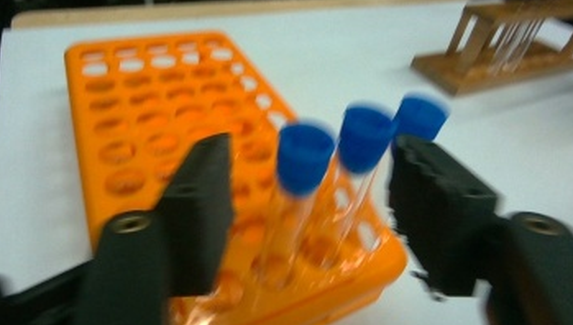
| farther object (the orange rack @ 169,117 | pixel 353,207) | The orange rack @ 169,117. |
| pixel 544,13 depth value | 34.7 centimeters. |
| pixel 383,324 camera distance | 18.6 centimeters. |
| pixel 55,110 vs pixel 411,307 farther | Pixel 55,110. |
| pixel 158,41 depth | 27.6 centimeters. |
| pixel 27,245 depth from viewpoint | 19.0 centimeters. |
